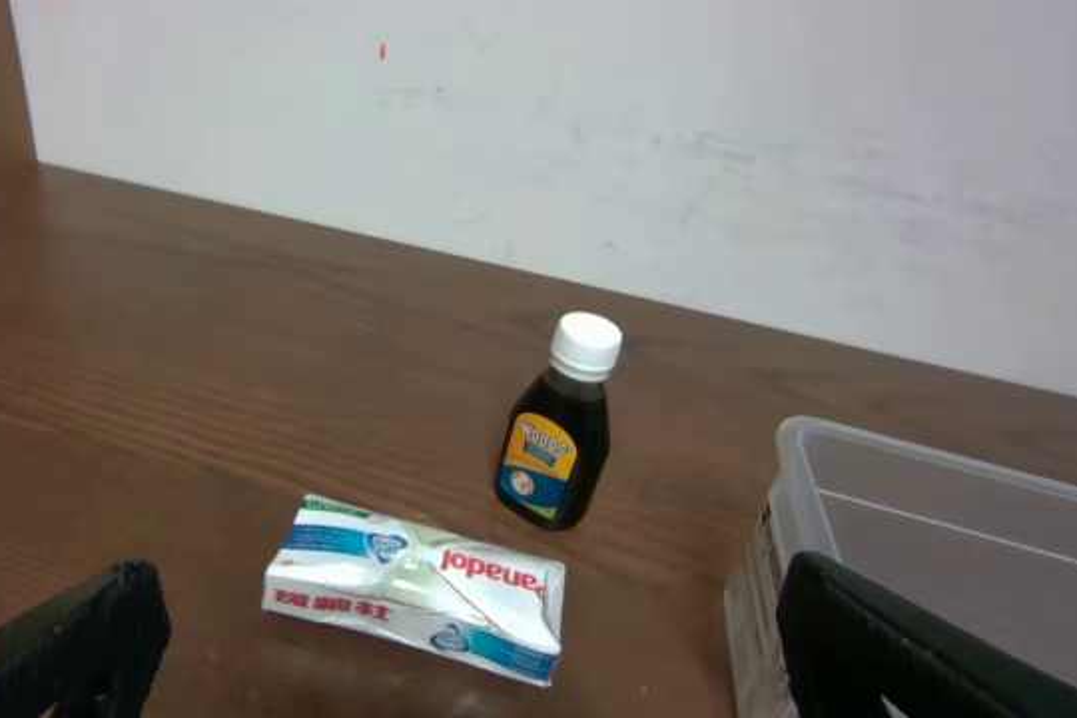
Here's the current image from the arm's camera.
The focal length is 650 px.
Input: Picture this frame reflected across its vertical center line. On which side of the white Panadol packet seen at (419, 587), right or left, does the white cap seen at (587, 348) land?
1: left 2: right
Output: 1
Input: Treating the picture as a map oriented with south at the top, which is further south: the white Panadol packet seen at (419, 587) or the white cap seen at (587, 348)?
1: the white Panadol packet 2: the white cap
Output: 2
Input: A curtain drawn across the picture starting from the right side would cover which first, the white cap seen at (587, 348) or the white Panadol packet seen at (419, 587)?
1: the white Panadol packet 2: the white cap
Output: 2
